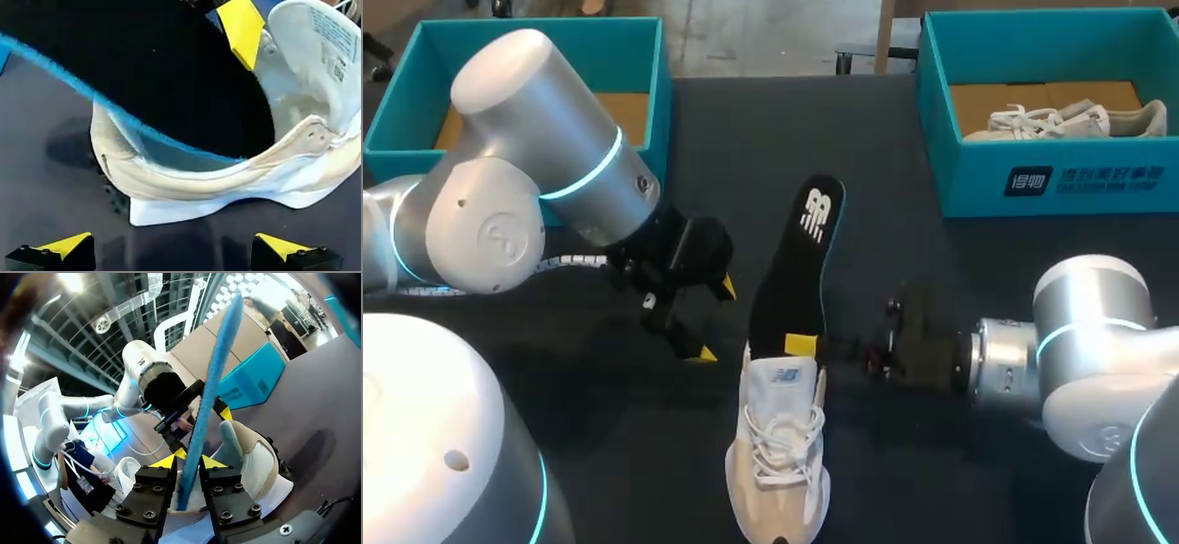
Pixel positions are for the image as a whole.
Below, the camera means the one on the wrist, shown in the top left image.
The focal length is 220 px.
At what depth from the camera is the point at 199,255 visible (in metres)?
0.168

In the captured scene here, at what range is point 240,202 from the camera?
19.3 cm

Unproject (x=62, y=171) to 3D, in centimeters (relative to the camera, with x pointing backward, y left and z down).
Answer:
(-20.4, 12.0, 3.6)

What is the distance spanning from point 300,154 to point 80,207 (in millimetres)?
185

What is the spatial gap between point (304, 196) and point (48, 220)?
9.54 inches

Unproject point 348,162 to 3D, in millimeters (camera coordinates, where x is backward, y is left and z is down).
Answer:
(-160, -152, 21)

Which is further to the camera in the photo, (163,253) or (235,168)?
(163,253)

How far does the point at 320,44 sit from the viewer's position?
10.6cm

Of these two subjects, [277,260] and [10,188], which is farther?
[10,188]

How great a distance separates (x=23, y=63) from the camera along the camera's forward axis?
0.983 ft

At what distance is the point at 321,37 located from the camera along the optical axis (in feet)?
0.333

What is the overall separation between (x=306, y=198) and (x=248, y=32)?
0.520 feet

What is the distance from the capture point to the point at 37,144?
0.220m

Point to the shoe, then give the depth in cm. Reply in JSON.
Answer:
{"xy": [261, 168], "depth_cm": 11.6}

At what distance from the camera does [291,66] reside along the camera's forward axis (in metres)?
0.140

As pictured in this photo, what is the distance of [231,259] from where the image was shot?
0.545 feet

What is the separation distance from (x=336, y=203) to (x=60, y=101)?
346 millimetres

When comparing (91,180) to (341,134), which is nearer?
(341,134)
